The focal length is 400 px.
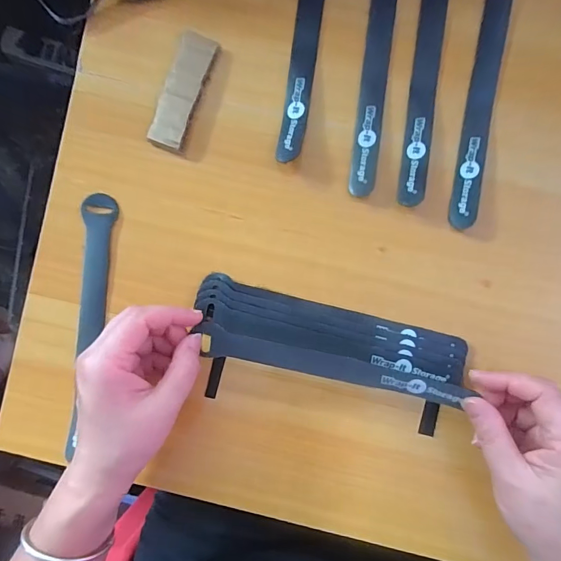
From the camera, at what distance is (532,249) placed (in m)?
0.305

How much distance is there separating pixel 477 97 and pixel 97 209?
0.302 meters

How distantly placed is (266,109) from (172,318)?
0.182m

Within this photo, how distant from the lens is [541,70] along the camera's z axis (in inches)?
13.00

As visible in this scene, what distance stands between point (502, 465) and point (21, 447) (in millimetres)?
353

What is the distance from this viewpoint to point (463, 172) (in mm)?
310

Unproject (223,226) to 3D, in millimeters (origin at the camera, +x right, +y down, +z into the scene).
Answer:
(-43, -39, 318)

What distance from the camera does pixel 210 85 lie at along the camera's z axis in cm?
33.8

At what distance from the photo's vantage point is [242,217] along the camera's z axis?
1.046 ft

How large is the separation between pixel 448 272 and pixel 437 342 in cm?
5.5

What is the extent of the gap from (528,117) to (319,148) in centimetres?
16.3

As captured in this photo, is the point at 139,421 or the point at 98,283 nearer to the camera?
the point at 139,421

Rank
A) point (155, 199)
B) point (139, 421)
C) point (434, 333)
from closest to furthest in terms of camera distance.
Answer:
point (139, 421), point (434, 333), point (155, 199)

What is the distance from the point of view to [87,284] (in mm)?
310

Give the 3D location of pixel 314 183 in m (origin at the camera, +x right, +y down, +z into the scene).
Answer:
(0.027, -0.071, 0.319)

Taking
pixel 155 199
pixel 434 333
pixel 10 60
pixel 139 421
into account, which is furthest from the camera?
pixel 10 60

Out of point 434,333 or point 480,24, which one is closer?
point 434,333

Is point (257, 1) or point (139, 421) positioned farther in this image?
point (257, 1)

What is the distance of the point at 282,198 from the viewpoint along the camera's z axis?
0.319 meters

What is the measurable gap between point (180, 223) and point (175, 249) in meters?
0.021

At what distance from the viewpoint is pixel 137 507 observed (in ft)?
1.418

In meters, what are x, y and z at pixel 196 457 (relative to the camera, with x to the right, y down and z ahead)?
(-0.064, 0.137, 0.293)

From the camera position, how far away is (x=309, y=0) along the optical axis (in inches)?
13.59
